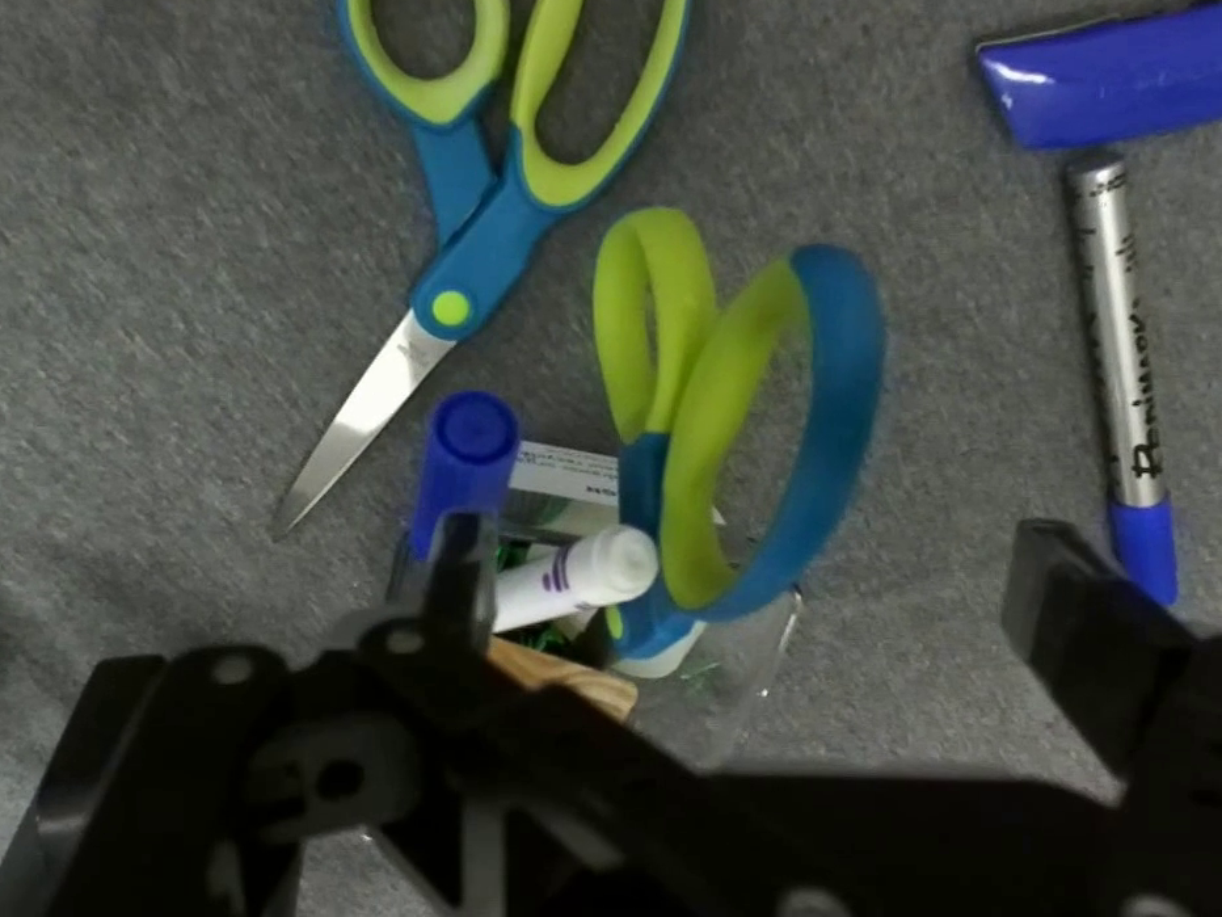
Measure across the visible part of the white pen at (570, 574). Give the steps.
Actual size ~ 1.5 cm
Edges: (563, 547), (580, 613)
Size in pixels = sqrt((580 - 563)**2 + (613 - 547)**2) = 68 px
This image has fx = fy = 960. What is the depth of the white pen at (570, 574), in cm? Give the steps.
Distance from the camera = focal length * actual size / size in pixels = 960 * 1.5 / 68 = 21.2 cm
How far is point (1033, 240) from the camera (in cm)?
29.0
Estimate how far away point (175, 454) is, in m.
0.29
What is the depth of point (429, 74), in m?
0.25
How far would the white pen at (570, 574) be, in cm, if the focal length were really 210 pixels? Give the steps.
Distance from the camera = focal length * actual size / size in pixels = 210 * 1.5 / 68 = 4.6 cm
